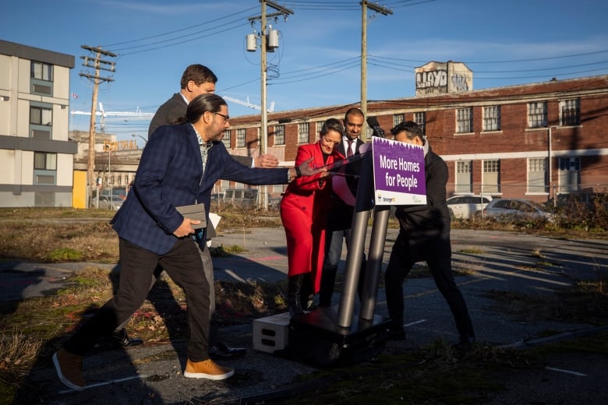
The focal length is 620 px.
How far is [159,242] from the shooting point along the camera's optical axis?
397cm

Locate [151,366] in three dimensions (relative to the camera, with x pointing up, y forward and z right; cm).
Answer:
(-116, 439, -108)

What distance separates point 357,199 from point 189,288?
1.34m

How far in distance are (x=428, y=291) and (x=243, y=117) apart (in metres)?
49.6

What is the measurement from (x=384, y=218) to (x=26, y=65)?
4831 centimetres

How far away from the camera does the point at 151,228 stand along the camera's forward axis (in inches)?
156

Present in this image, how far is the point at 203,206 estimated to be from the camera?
420cm

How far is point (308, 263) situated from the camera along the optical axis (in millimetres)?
5426

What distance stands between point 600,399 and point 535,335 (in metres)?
1.87

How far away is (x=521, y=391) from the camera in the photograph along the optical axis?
3.86m

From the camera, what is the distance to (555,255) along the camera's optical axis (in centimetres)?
1360

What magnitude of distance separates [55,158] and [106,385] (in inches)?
1903

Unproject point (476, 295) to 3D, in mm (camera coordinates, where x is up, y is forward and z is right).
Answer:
(-1178, 7840, 2184)

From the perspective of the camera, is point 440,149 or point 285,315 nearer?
point 285,315

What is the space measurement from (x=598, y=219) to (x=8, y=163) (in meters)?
40.1

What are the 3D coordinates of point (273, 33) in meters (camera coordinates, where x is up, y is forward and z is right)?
(10.27, 37.72, -1.87)

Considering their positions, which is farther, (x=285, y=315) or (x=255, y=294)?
(x=255, y=294)

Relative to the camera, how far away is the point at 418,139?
517 centimetres

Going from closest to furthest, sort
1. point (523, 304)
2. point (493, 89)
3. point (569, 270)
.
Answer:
point (523, 304) < point (569, 270) < point (493, 89)

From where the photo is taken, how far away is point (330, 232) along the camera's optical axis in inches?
226

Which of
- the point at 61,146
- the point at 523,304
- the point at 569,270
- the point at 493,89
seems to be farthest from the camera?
the point at 61,146

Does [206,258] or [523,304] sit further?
[523,304]

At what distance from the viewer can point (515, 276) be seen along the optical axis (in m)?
9.81
